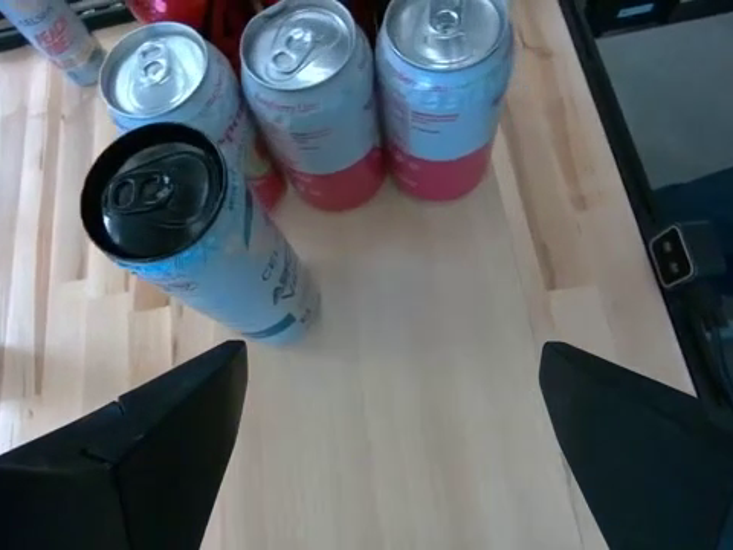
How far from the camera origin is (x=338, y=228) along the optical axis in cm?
32.7

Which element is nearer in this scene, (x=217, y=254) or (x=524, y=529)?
(x=217, y=254)

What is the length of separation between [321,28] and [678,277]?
0.34 meters

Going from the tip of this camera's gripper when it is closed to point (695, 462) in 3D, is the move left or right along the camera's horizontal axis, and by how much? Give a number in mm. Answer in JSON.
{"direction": "right", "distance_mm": 36}

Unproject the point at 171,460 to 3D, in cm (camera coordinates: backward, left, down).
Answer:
(-7.1, 2.8, 2.7)

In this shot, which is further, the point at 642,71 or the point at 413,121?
the point at 642,71

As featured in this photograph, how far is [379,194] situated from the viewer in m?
0.33

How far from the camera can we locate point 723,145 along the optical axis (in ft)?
4.51

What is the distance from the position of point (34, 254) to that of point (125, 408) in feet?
1.81

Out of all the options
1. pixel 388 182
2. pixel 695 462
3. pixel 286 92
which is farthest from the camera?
pixel 388 182

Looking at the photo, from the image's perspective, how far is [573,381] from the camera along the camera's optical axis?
0.09m

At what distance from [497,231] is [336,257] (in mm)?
103

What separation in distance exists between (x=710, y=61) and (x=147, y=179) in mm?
1791

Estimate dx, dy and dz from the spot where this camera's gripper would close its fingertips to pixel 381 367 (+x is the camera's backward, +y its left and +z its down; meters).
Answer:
(-0.187, -0.001, 0.035)

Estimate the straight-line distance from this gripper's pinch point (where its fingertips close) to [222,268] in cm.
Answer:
9.6

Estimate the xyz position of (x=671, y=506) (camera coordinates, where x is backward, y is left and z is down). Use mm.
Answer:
(-71, -43, 33)

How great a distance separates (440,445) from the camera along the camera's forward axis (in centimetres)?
27.9

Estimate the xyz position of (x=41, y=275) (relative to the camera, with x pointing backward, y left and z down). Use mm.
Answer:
(-507, 341, 1)

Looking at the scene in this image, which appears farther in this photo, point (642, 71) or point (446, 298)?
point (642, 71)

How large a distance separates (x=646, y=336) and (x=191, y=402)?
440 mm

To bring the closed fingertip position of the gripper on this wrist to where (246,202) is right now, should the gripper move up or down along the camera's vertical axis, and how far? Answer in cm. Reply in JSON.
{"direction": "up", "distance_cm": 4.7}

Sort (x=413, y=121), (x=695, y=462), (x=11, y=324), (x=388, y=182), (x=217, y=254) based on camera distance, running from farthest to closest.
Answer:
(x=11, y=324), (x=388, y=182), (x=413, y=121), (x=217, y=254), (x=695, y=462)

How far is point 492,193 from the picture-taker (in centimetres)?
32.4

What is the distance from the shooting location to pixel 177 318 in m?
0.48

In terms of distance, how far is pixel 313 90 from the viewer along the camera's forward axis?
0.22m

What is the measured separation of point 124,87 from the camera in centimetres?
23.1

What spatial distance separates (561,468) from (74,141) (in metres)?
0.59
